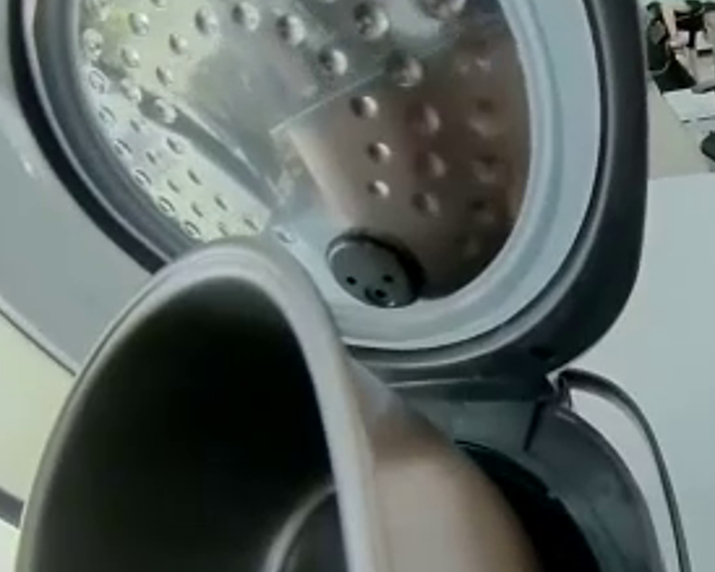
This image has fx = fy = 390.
- Is pixel (708, 205) or pixel (455, 419) the nearer one? Answer in JSON.
- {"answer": "pixel (455, 419)"}
- distance camera pixel (627, 541)
Answer in metres. Answer in JSON.
- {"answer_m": 0.100}
- Quick sanity check: pixel (525, 61) more than 0.05 m out from the camera? Answer in JSON.
- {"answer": true}
- how far is it pixel (455, 419) to pixel (525, 61)
Answer in metres. Answer in JSON.
- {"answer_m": 0.172}
- how far between pixel (708, 205) and pixel (564, 152)
Answer in metres. Answer in JSON.
- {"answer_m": 0.590}
- What's the distance from my viewpoint to pixel (585, 111)? Answer in metres. Answer in JSON.
- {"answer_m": 0.087}
